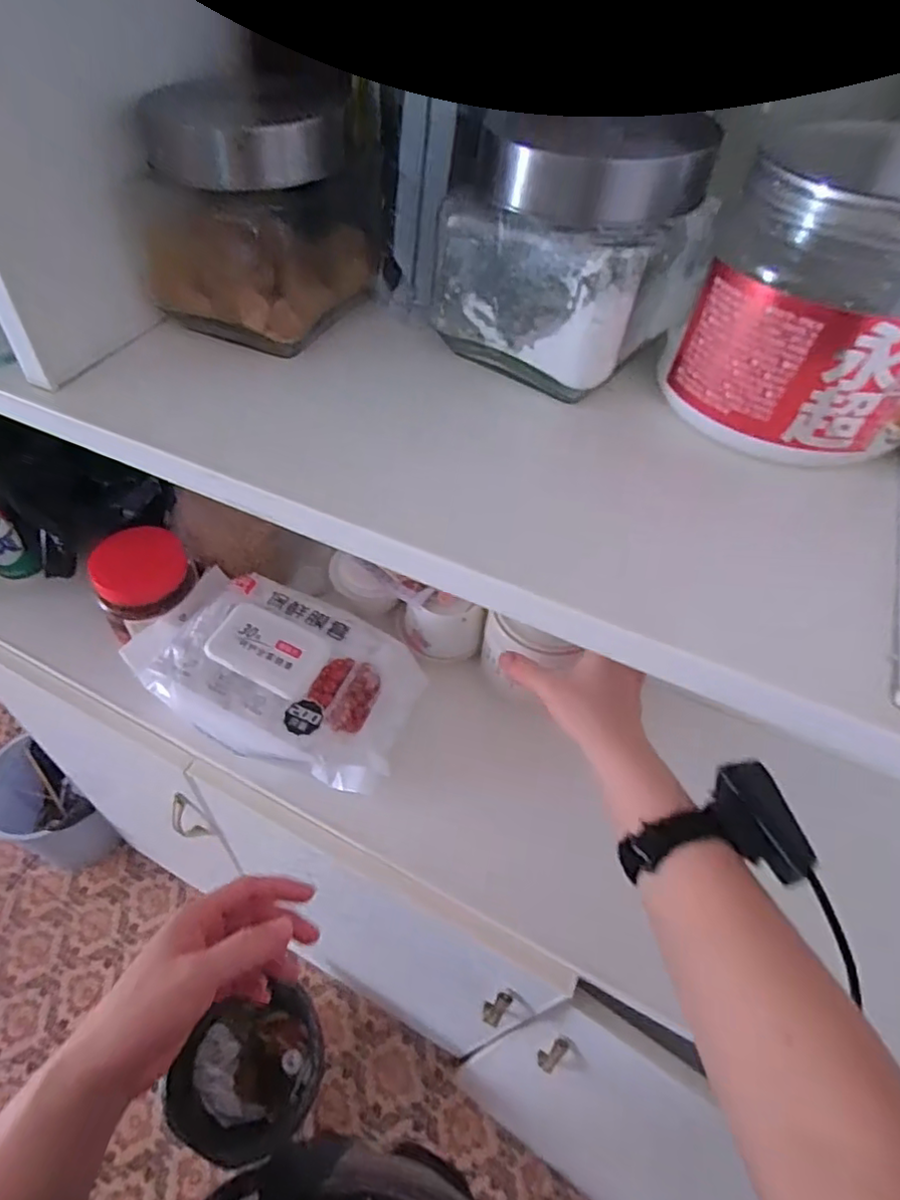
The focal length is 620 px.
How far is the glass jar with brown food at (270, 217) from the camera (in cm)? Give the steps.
Edge pixels: (268, 74), (268, 354)
Actual size ≈ 14.4 cm
Size in pixels = 354 - 74 = 280 px
Distance = focal length · actual size / size in pixels = 620 · 14.4 / 280 = 31.9 cm
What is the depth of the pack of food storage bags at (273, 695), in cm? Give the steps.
Edge pixels: (120, 650), (388, 770)
Actual size ≈ 29.0 cm
Size in pixels = √((388 - 120)² + (770 - 650)²) = 294 px
Distance = focal length · actual size / size in pixels = 620 · 29.0 / 294 = 61.2 cm
